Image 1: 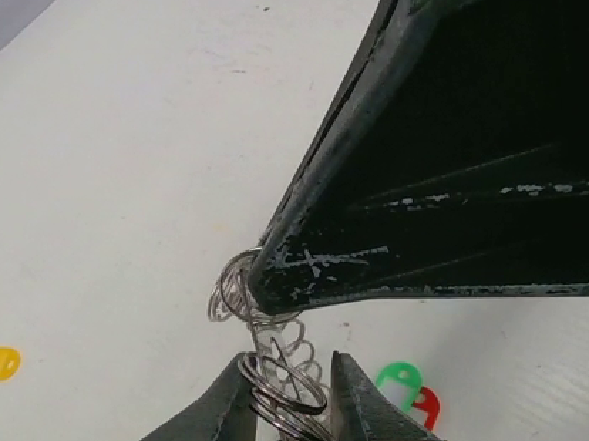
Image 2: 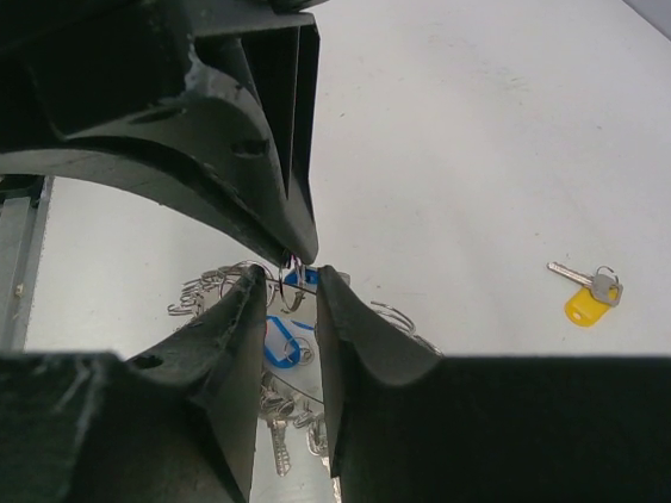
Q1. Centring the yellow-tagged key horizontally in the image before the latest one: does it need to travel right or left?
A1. right

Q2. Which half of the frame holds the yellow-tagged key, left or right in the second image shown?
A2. right

